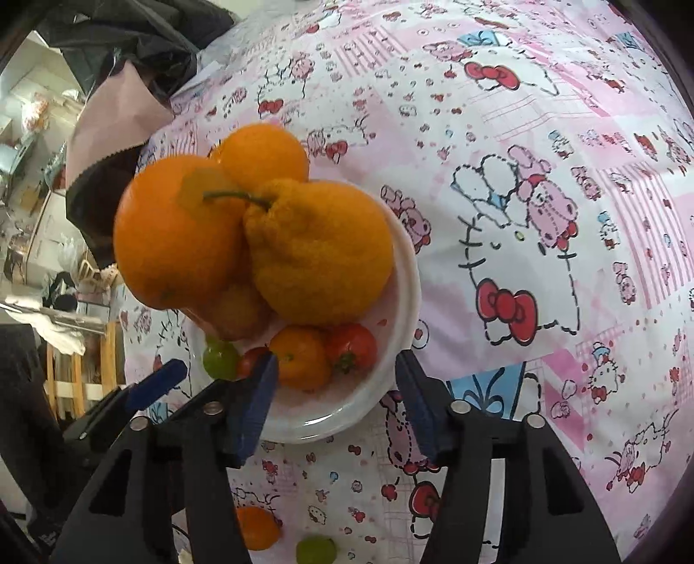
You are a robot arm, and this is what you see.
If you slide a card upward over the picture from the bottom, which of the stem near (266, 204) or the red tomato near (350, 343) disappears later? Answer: the stem
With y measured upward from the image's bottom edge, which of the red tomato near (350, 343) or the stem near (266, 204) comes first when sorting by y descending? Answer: the stem
